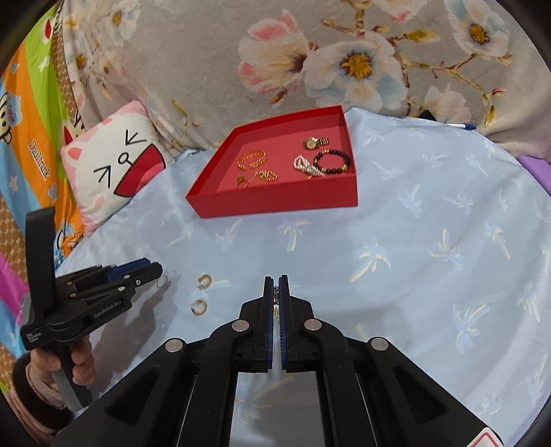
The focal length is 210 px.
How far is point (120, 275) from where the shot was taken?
0.18m

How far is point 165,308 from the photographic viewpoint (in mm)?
213

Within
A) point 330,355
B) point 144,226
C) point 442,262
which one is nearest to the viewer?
point 330,355

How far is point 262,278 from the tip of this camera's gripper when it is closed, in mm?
88

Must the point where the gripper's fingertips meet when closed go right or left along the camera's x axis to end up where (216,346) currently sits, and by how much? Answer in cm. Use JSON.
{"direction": "left", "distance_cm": 2.2}

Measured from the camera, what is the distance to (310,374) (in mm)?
132

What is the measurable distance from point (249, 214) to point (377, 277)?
0.632 feet

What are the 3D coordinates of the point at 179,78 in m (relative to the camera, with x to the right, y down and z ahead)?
(-0.259, -0.406, 0.412)

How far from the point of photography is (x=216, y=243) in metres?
0.27

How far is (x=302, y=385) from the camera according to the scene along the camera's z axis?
0.13 m

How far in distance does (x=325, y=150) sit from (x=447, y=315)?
12.25 inches

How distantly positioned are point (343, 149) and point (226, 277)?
0.28 meters

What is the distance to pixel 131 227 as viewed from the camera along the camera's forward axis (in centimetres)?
39.3

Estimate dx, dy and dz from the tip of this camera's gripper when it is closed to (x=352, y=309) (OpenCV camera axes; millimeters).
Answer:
(63, 30, 34)

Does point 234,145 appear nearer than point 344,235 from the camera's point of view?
No

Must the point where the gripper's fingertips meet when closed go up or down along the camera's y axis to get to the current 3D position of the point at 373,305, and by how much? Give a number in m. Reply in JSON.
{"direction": "down", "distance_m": 0.026}

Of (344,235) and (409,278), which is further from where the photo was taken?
(344,235)

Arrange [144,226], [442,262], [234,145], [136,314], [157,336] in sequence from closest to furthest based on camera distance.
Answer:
1. [442,262]
2. [157,336]
3. [136,314]
4. [144,226]
5. [234,145]

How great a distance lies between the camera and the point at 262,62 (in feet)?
1.18

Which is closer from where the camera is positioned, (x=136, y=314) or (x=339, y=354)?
(x=339, y=354)

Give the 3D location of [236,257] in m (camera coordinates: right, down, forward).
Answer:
(-0.047, 0.030, 0.247)

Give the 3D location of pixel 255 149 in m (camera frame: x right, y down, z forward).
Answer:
(-0.047, -0.177, 0.435)

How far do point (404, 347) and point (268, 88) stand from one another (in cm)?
52.9

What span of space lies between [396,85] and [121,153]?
72.9 cm

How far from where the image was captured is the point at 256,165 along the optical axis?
1.257 ft

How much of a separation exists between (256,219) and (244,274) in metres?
0.09

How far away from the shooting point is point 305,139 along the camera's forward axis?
0.40 metres
